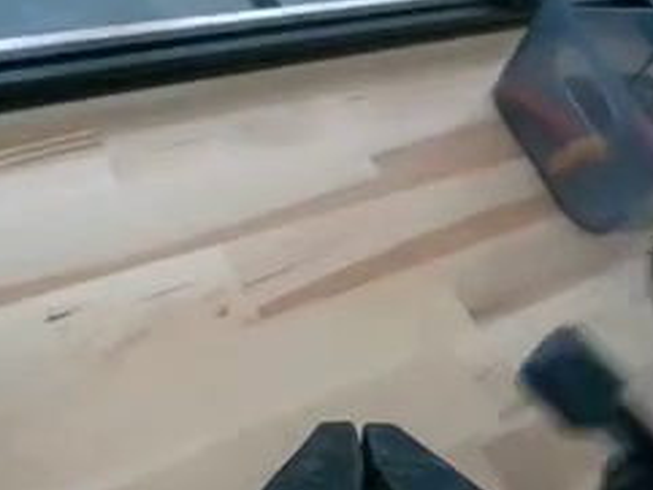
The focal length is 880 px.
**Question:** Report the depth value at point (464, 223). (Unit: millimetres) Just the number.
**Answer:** 497

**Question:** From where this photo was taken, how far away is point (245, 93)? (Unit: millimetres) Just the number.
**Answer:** 483

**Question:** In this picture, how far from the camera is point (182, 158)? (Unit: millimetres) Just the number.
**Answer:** 437

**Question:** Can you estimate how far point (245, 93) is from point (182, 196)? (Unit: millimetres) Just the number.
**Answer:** 86

